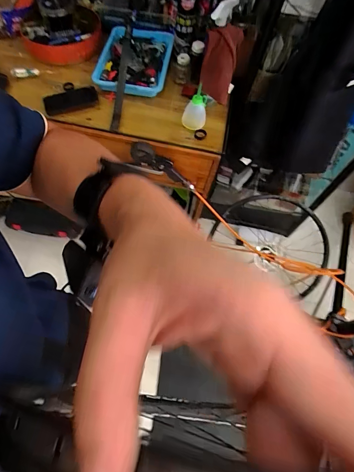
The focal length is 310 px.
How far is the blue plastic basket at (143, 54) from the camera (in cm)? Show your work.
Endpoints: (99, 55), (168, 66)
Actual span: about 23.8 cm
Span in pixels = sqrt((168 - 99)^2 + (66 - 55)^2) = 70 px
Depth = focal length * actual span / span in pixels = 310 * 23.8 / 70 = 105.4 cm
